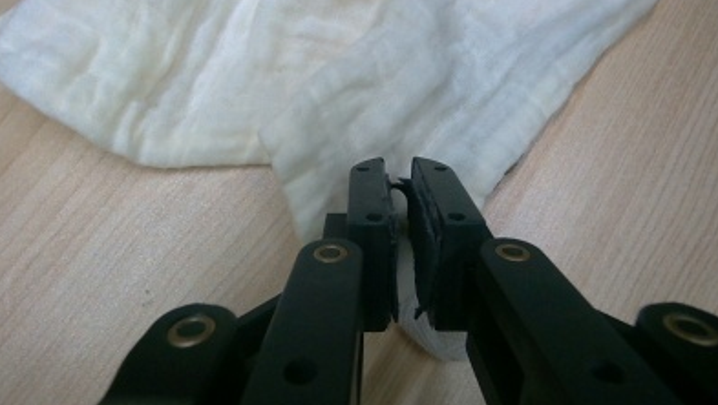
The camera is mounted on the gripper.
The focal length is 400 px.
Q1. Guess how far the cloth at x=348, y=81 is from the lens.
(A) 10 cm
(B) 5 cm
A1. A

Q2. Along the viewing direction, how far away is point x=265, y=30?
(A) 2 cm
(B) 12 cm
(C) 6 cm
(D) 3 cm
A2. B

Q3. What's the distance from my viewpoint to point x=572, y=261?
(A) 11 cm
(B) 17 cm
(C) 4 cm
(D) 7 cm
A3. A

